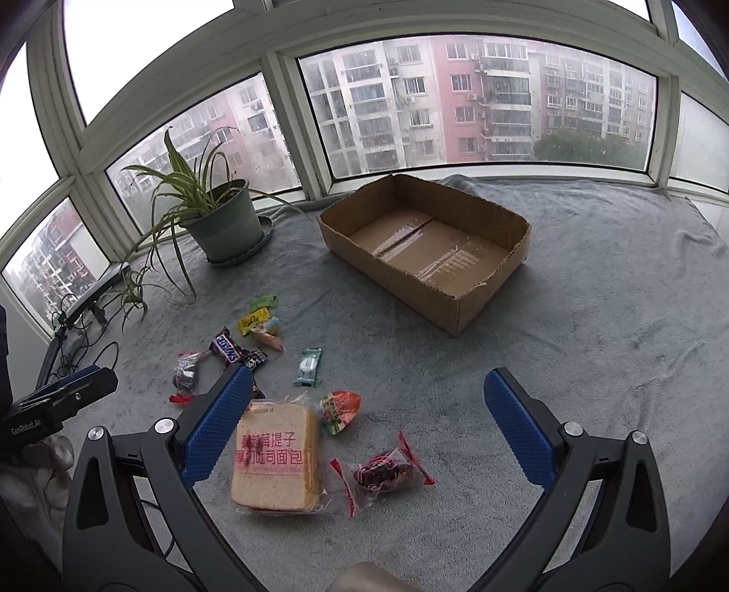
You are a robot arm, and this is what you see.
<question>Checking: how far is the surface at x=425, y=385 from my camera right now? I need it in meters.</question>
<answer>The depth is 0.258 meters.</answer>
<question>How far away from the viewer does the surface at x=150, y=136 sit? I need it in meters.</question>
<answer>About 0.477 meters from the camera.</answer>
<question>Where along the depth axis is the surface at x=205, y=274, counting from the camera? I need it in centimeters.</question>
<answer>Estimated at 48.5 centimeters.</answer>
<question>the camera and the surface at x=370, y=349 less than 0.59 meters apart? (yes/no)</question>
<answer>yes</answer>
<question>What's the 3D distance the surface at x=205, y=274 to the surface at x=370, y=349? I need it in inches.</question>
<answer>I'd say 14.9 inches.</answer>
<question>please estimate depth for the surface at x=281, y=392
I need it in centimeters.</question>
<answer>I'd estimate 28.2 centimeters.</answer>
